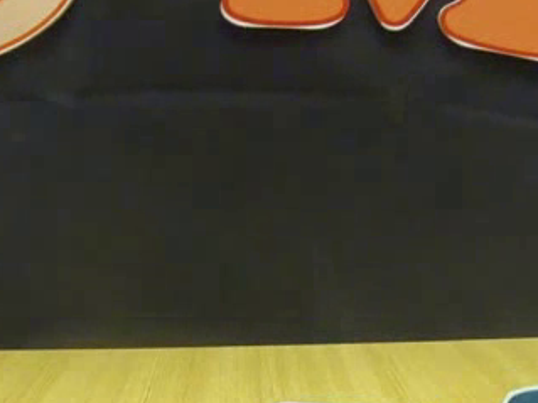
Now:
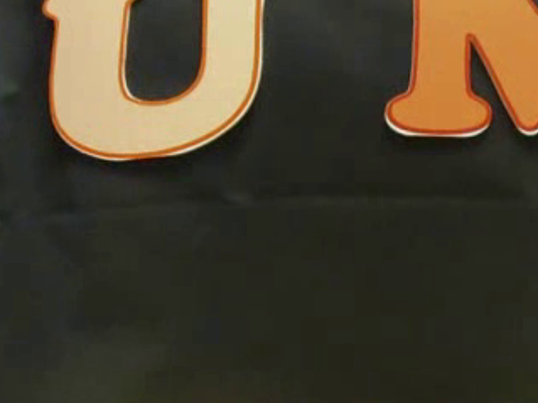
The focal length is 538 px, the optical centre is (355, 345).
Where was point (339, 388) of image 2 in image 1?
[164, 304]
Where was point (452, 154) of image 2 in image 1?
[299, 48]
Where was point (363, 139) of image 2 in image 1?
[199, 33]
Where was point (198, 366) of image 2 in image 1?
[20, 283]
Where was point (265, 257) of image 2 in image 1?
[82, 164]
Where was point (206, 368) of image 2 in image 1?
[28, 284]
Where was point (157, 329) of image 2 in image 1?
out of view
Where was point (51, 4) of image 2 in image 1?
out of view
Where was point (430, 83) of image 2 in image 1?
out of view
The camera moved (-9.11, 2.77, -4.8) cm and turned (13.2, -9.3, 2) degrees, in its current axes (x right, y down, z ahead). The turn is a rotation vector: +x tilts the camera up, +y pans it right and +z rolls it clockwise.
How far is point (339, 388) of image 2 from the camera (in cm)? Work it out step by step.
Match in image 1: (164, 304)
Lens distortion: too large to triangulate
Depth ≈ 60.4 cm
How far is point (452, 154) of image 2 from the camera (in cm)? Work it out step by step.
Match in image 1: (299, 48)
Lens distortion: too large to triangulate
Depth ≈ 53.7 cm
